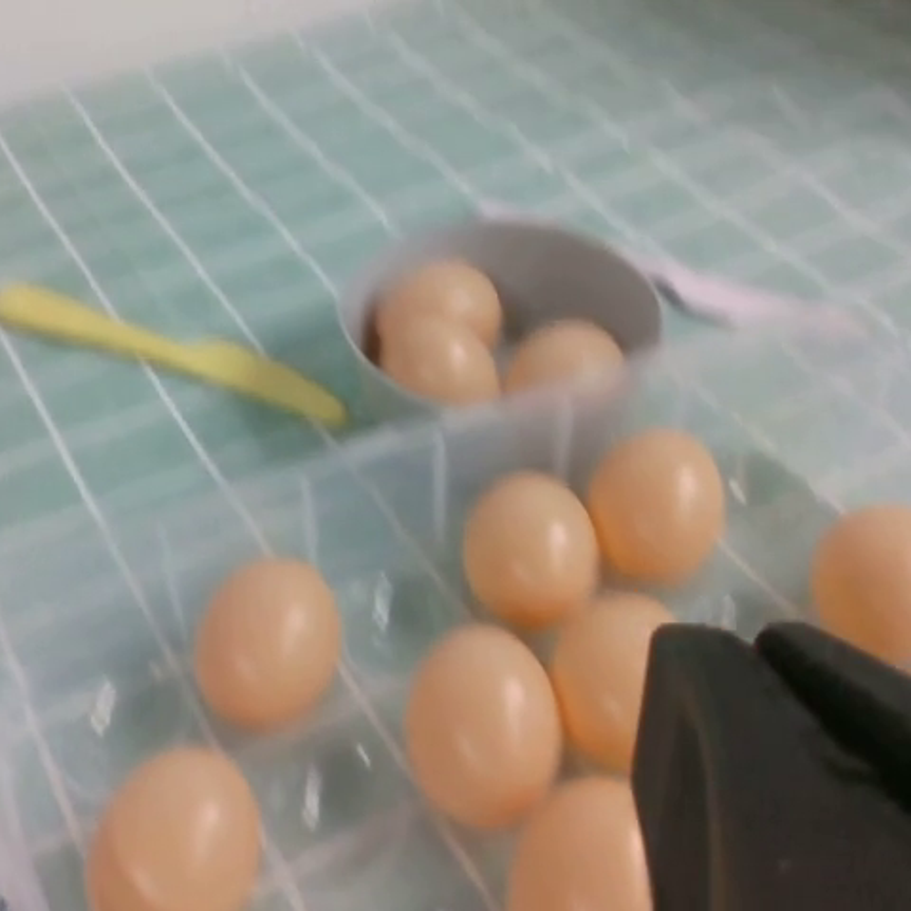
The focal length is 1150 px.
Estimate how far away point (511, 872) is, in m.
0.295
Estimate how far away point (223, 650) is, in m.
0.353
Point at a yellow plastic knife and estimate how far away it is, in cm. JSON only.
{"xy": [27, 308], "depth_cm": 55.0}
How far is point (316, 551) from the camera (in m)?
0.407
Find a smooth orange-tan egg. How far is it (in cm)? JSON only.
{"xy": [655, 501], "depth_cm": 37.1}
